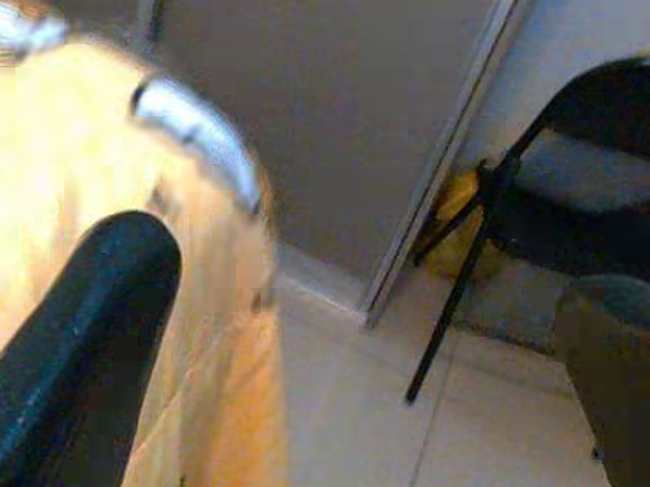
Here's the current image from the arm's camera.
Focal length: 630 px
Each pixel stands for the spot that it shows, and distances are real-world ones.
distance from the point at (494, 46) to the point at (419, 475) is roughly 0.688 metres
Seen from the camera, of the point at (448, 150) and the point at (166, 398) the further one is the point at (448, 150).
Depth-wise, the point at (494, 46) exceeds the point at (604, 316) by 0.910 metres.
The depth at the point at (615, 345) is 0.087 metres.
Weighing the point at (22, 183) against the point at (419, 475) for camera distance, the nearer is the point at (22, 183).
